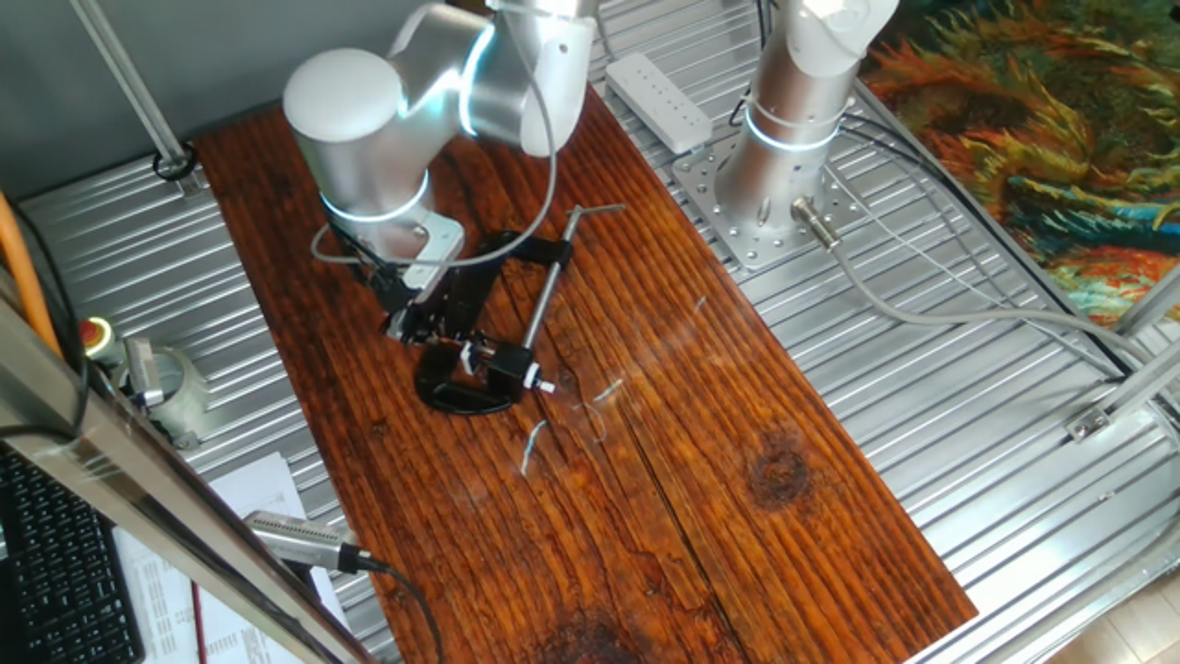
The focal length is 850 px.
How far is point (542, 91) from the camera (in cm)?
72.3
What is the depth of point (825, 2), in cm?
90.8
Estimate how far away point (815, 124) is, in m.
1.074
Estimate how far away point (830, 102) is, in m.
1.046
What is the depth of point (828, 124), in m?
1.087
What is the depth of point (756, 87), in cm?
108.0
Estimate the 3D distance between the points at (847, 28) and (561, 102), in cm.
39.4
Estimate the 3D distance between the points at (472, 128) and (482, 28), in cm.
8.6
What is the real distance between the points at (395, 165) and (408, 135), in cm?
2.8
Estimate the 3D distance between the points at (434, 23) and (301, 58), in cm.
13.7
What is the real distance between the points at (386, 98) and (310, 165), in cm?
10.3
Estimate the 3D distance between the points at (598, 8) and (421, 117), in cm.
18.1
